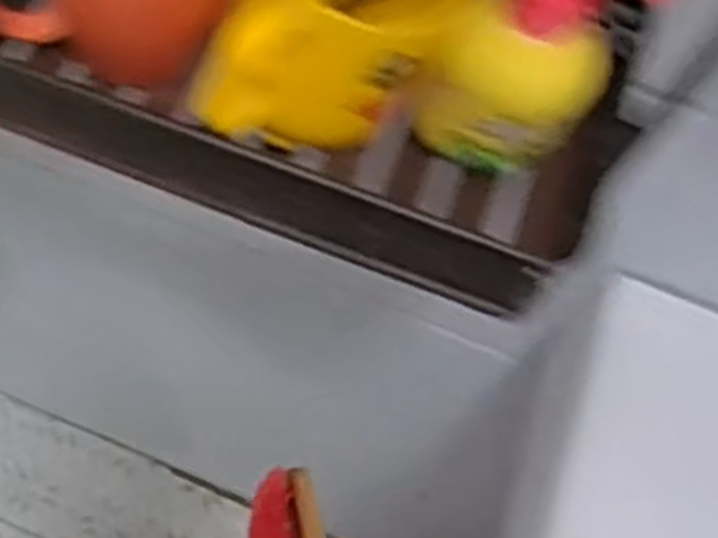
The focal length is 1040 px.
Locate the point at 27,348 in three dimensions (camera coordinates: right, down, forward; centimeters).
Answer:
(-43.3, 10.5, 131.3)

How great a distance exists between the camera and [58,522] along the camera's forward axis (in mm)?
1291

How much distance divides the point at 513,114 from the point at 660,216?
0.274 meters

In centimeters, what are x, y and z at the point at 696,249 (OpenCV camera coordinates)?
(19.7, -1.1, 70.8)

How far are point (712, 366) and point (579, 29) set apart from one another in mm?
350

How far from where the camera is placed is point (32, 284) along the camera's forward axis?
1.254m

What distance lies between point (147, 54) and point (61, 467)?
0.994 meters

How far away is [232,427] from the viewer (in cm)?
129.3

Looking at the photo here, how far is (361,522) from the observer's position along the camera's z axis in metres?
1.324

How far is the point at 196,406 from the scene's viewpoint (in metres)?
1.299

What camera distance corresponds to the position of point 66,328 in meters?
1.281

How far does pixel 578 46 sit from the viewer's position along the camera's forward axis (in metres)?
0.431

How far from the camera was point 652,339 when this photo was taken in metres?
0.703

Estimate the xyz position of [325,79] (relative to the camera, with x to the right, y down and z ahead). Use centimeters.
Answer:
(-1.5, -7.3, 41.3)

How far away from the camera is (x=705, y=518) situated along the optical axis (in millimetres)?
685
